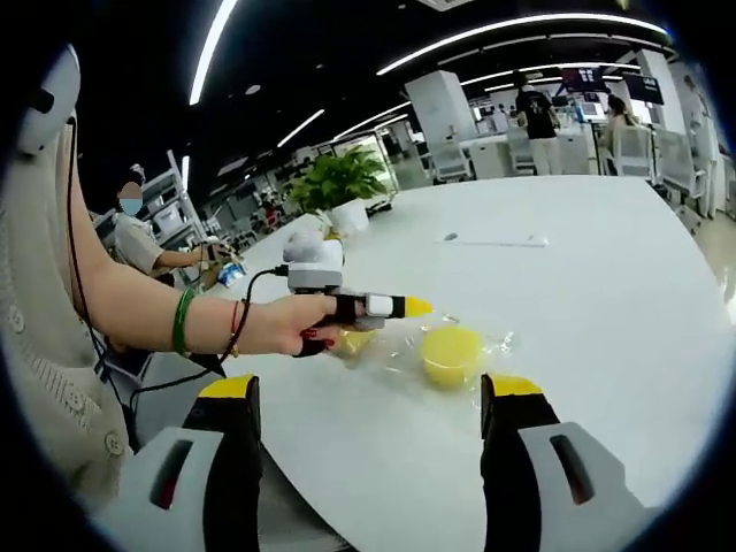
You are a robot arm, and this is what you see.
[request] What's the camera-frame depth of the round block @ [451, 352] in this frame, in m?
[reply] Maybe 0.258 metres.
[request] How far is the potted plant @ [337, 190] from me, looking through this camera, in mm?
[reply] It's roughly 822 millimetres from the lens.
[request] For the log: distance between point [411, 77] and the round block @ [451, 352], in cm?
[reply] I get 581.0 centimetres.
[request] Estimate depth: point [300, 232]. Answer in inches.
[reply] Estimated at 10.8 inches.
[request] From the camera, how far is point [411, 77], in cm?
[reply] Estimated at 399.9 centimetres.
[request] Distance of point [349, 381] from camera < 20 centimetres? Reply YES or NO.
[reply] NO.
